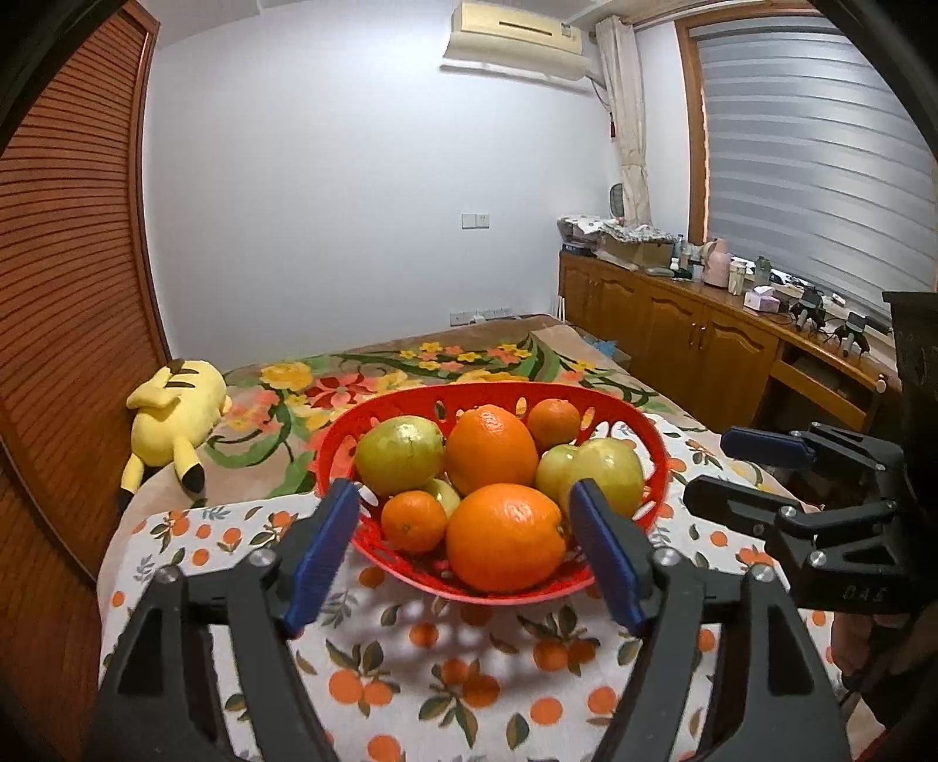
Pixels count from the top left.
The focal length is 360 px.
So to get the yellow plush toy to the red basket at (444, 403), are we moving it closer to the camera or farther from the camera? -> Closer.
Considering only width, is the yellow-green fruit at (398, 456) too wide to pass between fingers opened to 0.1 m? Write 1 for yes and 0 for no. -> 0
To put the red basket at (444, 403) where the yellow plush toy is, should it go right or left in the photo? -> Left.
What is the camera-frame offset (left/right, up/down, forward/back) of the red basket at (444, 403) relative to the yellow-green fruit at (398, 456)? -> Right by 0.026 m, up by 0.033 m and forward by 0.103 m.
